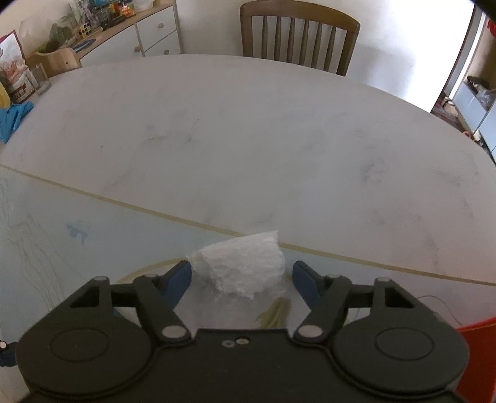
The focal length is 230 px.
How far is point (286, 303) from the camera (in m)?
0.155
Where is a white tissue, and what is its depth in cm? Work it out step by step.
Location: (243, 266)
Edges: (231, 239), (245, 296)
Size in pixels = √((245 − 231)² + (296 − 239)²) = 59 px
Physical size ≈ 3.9 cm
Distance = focal length × physical size ÷ size in pixels = 230 × 3.9 ÷ 59 = 15.2 cm
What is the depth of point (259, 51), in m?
0.797
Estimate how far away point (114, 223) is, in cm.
18.8
